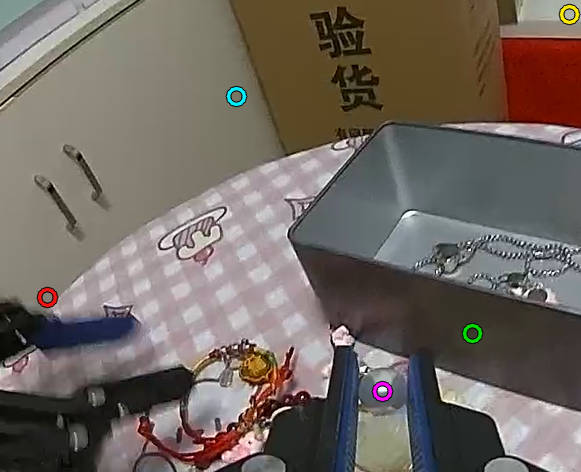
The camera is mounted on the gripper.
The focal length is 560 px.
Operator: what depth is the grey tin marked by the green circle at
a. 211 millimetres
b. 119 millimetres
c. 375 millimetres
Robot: a. 211 millimetres
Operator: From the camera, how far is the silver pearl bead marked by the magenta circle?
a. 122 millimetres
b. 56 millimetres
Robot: a. 122 millimetres
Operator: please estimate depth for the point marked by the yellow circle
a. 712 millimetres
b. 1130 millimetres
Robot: b. 1130 millimetres
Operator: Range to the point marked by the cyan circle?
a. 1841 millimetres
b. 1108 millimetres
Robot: b. 1108 millimetres
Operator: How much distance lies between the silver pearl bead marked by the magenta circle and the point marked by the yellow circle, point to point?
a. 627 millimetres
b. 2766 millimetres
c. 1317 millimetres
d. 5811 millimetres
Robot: c. 1317 millimetres
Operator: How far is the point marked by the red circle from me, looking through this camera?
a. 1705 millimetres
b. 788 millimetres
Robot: b. 788 millimetres
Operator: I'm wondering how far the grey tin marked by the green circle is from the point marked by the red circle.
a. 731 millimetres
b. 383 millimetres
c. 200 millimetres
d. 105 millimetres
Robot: a. 731 millimetres
